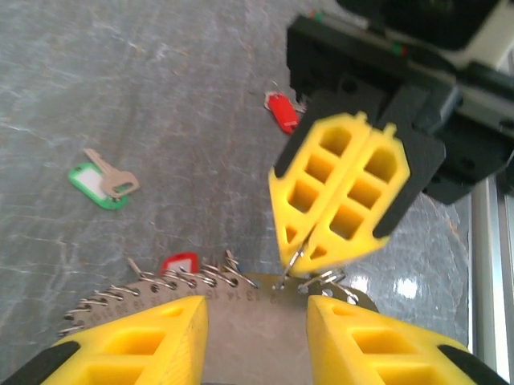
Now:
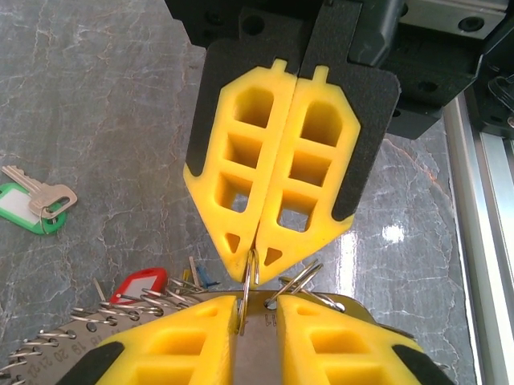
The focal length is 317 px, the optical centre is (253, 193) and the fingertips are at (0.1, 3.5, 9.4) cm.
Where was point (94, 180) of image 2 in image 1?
[154, 173]
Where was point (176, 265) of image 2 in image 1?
[211, 257]
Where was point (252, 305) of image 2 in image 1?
[286, 288]
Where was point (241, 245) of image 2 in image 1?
[296, 238]
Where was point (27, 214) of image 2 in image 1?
[98, 190]
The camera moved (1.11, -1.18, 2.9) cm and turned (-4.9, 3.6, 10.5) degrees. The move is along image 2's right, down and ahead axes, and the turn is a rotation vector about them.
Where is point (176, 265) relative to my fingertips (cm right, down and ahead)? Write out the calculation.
In image 1: (211, 257)
Lens distortion: small
Corrected for the turn = (211, 257) rotated by (4.9, -3.6, -10.5) degrees = (201, 238)
Shift in y = 238 - 265 = -27 px
Pixels from centre = 238 - 193 = 45 px
Depth = (focal length * move down - pixels from centre * move ahead) / shift = (317 * (-1.18) - 45 * 2.9) / (-27) = (-374.06 - 130.5) / (-27) = -504.56 / (-27) = 18.7 cm
Right of the camera = (x - centre x) * depth / focal length = (176 - 253) * 18.7 / 317 = -4.5 cm
Down from the camera = (y - centre y) * depth / focal length = (265 - 193) * 18.7 / 317 = 4.2 cm
Offset = (right, down, depth) - fingertips = (-4.5, 4.2, 18.7) - (0.1, 3.5, 9.4) = (-4.6, 0.7, 9.3) cm
If I closed now, would that point be between the fingertips? no
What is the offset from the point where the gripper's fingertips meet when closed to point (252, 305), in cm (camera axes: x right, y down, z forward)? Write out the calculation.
In image 1: (286, 288)
Lens distortion: small
Corrected for the turn = (286, 288) rotated by (4.9, -3.6, -10.5) degrees = (279, 253)
Shift in y = 253 - 305 = -52 px
Pixels from centre = 253 - 193 = 60 px
Depth = (focal length * move down - pixels from centre * move ahead) / shift = (317 * (-1.18) - 60 * 2.9) / (-52) = (-374.06 - 174) / (-52) = -548.06 / (-52) = 10.5 cm
Right of the camera = (x - centre x) * depth / focal length = (252 - 253) * 10.5 / 317 = 0.0 cm
Down from the camera = (y - centre y) * depth / focal length = (305 - 193) * 10.5 / 317 = 3.7 cm
Offset = (right, down, depth) - fingertips = (0.0, 3.7, 10.5) - (0.1, 3.5, 9.4) = (-0.1, 0.2, 1.1) cm
If I closed now, would that point be between the fingertips? maybe
